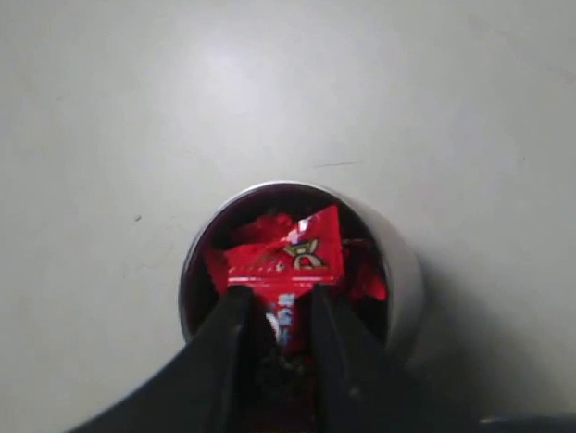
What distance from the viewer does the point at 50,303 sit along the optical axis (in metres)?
0.27

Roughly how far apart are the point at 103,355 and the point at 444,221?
7.35 inches

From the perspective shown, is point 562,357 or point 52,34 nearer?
point 562,357

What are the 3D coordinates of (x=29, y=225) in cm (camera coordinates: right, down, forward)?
(-15.9, 0.6, 28.3)

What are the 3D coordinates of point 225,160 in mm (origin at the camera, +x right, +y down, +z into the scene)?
(-33, -29, 240)

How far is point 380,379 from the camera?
7.6 cm

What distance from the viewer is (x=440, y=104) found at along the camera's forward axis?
204mm

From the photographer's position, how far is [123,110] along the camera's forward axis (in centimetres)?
27.1

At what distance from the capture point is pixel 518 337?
179 millimetres

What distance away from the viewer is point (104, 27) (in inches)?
11.40

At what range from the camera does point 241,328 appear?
9.2 centimetres

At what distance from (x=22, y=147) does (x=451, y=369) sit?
283mm

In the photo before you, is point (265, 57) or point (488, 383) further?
point (265, 57)

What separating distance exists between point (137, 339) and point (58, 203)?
10.1 cm

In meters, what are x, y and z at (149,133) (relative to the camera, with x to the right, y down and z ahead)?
(-0.080, -0.048, 0.261)

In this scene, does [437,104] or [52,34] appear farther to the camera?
[52,34]

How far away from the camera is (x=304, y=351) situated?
11.0cm

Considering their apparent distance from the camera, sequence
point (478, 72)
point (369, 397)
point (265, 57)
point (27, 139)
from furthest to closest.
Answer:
point (27, 139)
point (265, 57)
point (478, 72)
point (369, 397)

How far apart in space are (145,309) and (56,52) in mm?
187

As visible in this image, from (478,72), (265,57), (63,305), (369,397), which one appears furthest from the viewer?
(63,305)

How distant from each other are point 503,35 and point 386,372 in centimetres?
17.7

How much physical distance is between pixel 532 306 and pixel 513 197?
0.04 m

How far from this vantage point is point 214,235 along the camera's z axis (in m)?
0.14
